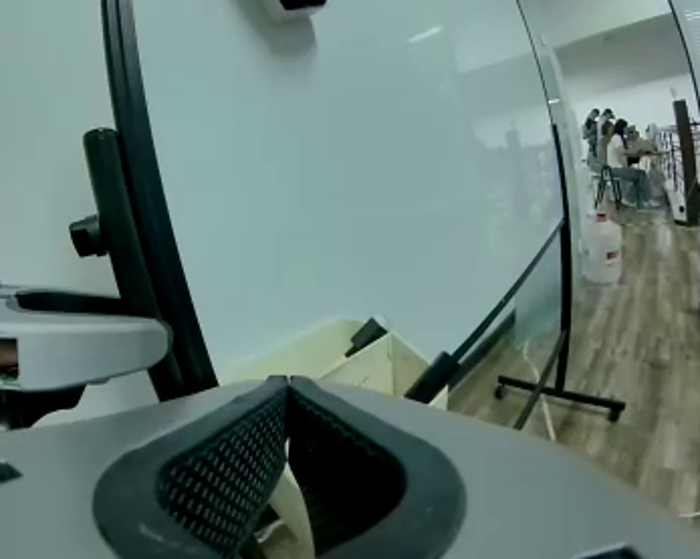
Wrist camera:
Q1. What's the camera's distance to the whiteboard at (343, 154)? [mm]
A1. I'd say 401 mm.

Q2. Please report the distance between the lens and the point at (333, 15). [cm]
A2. Around 35.0 cm.

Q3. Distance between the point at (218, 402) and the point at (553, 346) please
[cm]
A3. About 209.4 cm apart.

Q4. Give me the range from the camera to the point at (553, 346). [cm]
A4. The depth is 173.3 cm.

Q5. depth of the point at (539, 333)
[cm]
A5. Approximately 179.8 cm.

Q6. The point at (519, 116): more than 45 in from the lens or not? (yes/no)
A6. no

